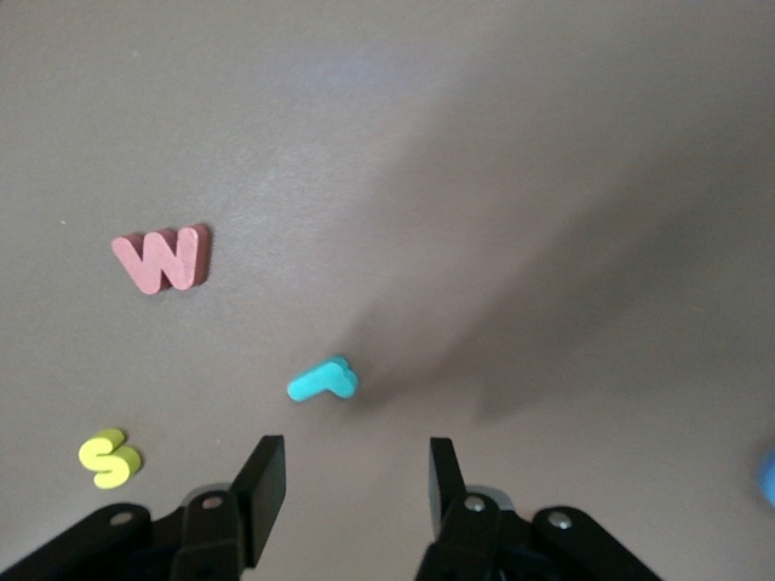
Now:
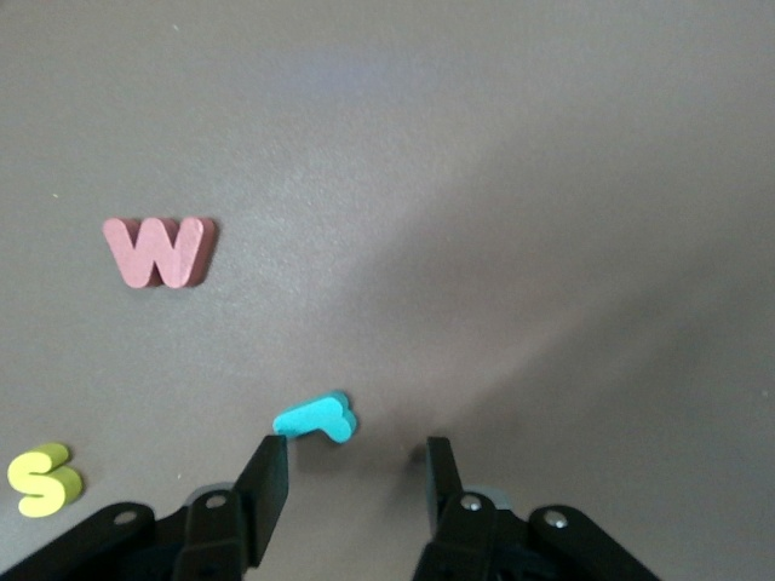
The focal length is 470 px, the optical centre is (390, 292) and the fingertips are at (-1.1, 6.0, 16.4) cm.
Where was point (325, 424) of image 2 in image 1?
[330, 384]
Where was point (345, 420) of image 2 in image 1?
[347, 380]
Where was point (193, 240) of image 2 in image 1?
[191, 247]
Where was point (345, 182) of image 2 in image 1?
[314, 175]
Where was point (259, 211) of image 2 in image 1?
[243, 211]
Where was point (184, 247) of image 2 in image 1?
[185, 254]
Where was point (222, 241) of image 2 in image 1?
[216, 242]
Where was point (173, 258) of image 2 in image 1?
[177, 264]
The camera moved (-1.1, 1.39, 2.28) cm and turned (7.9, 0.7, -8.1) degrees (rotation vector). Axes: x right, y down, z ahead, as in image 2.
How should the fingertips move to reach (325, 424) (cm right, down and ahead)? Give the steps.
Match in image 1: (330, 384)
Lens distortion: small
With the camera's turn undone = (330, 384) rotated by (-7.9, -0.7, 8.1) degrees = (304, 443)
Disparity in x = 304 - 325 = -21 px
Pixels from centre = 304 - 390 = -86 px
Depth = (focal length * move right - pixels from centre * move ahead) / disparity = (470 * (-1.1) - (-86) * 2.28) / (-21) = (-517 - (-196.08)) / (-21) = -320.92 / (-21) = 15.3 cm
Right of the camera = (x - centre x) * depth / focal length = (325 - 390) * 15.3 / 470 = -2.1 cm
Down from the camera = (y - centre y) * depth / focal length = (424 - 292) * 15.3 / 470 = 4.3 cm
Offset = (right, down, depth) - fingertips = (-2.1, 4.3, 15.3) - (-1.1, 6.0, 16.4) = (-1.0, -1.7, -1.1) cm
Between the fingers? maybe
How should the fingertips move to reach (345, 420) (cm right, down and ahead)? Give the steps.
Match in image 1: (347, 380)
Lens distortion: small
With the camera's turn undone = (347, 380) rotated by (-7.9, -0.7, 8.1) degrees = (322, 442)
Disparity in x = 322 - 345 = -23 px
Pixels from centre = 322 - 390 = -68 px
Depth = (focal length * move right - pixels from centre * move ahead) / disparity = (470 * (-1.1) - (-68) * 2.28) / (-23) = (-517 - (-155.04)) / (-23) = -361.96 / (-23) = 15.7 cm
Right of the camera = (x - centre x) * depth / focal length = (345 - 390) * 15.7 / 470 = -1.5 cm
Down from the camera = (y - centre y) * depth / focal length = (420 - 292) * 15.7 / 470 = 4.3 cm
Offset = (right, down, depth) - fingertips = (-1.5, 4.3, 15.7) - (-1.1, 6.0, 16.4) = (-0.4, -1.7, -0.7) cm
Between the fingers? maybe
